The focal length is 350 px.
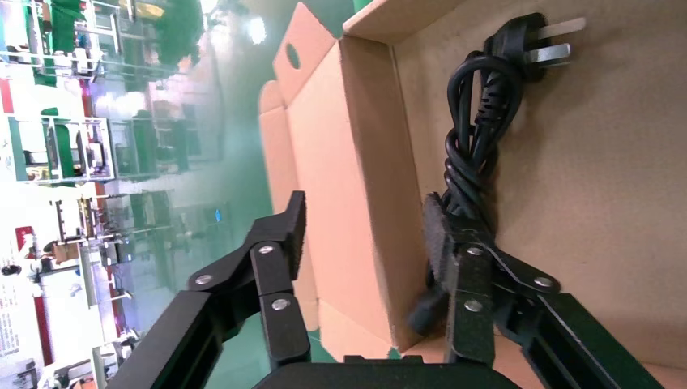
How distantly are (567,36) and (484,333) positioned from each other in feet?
0.586

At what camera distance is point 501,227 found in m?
0.231

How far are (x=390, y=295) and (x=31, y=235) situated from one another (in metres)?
4.219

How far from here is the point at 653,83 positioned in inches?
6.52

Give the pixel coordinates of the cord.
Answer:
[479, 121]

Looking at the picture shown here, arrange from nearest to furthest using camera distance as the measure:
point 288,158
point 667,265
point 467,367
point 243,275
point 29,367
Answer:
point 467,367 < point 243,275 < point 667,265 < point 288,158 < point 29,367

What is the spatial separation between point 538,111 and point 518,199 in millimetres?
54

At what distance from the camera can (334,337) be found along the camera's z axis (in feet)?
1.144

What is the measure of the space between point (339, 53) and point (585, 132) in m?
0.162

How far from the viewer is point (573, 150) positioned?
7.62 inches

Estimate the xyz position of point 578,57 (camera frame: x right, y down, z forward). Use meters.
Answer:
(0.124, -0.075, 0.185)

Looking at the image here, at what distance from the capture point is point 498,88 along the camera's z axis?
199 millimetres

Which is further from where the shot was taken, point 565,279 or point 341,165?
point 341,165

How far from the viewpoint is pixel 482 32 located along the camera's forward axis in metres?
0.220

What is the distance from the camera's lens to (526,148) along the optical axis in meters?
0.211

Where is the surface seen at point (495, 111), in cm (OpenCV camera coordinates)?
(8.8, -5.1, 20.4)

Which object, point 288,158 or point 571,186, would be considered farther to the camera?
point 288,158

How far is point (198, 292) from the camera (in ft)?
0.329
